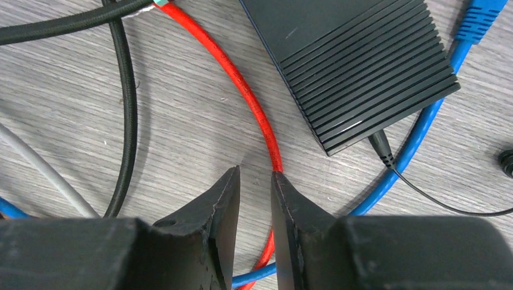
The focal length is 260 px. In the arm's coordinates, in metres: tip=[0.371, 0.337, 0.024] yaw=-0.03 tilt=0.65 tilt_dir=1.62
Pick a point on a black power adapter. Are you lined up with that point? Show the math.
Black power adapter: at (359, 55)
Where the gripper would land if lowered straight down: (253, 170)
Error right in the picture ≈ 0.048 m
Error up in the picture ≈ 0.062 m
Picture right, in the arm's axes = (cos(yaw), sin(yaw)) = (cos(-0.03), sin(-0.03)) = (1.000, -0.030)
Picture up, in the arm's axes = (-sin(yaw), cos(yaw)) = (0.030, 1.000)
Move = error right × picture right + error up × picture up = 0.048 × (1.000, -0.030) + 0.062 × (0.030, 1.000) = (0.050, 0.061) m
Goal = tip + move = (0.371, 0.337) + (0.050, 0.061) = (0.421, 0.398) m
Length of the move = √(0.050² + 0.061²) = 0.079 m
Lined up (within 0.02 m)? 0.079 ≥ 0.02, so no
